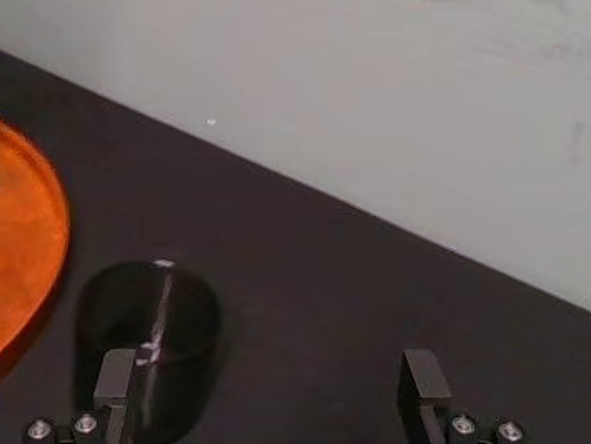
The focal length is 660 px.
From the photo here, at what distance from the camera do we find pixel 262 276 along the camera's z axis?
41.2cm

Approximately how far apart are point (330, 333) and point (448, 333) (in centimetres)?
7.5

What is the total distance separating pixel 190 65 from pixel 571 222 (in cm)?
30.3

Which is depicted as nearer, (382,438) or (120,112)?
(382,438)

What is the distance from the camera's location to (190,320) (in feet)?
1.064

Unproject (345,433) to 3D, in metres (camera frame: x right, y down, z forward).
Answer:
(0.024, 0.103, 0.332)

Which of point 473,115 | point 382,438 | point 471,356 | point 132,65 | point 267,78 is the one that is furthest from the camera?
point 132,65

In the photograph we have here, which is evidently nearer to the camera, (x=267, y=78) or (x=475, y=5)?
(x=475, y=5)

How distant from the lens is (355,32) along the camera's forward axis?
0.446 meters

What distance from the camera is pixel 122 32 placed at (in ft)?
1.753

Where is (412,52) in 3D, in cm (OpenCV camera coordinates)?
(7.7, -11.3, 43.6)

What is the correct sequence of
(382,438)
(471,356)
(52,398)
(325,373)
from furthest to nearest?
(471,356) → (325,373) → (382,438) → (52,398)

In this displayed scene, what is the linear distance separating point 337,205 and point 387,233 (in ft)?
0.144

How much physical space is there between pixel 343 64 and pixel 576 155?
6.41 inches

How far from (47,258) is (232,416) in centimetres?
14.5

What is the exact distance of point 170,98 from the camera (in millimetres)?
543

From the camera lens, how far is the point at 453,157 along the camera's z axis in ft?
1.496

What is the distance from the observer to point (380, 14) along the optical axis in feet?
1.420

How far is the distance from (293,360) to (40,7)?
40.4cm

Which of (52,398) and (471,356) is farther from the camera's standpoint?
(471,356)

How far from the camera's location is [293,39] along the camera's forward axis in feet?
1.538

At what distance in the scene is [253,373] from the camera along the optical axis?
349 millimetres

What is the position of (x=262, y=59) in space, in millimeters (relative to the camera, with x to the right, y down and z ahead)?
(-25, -123, 488)
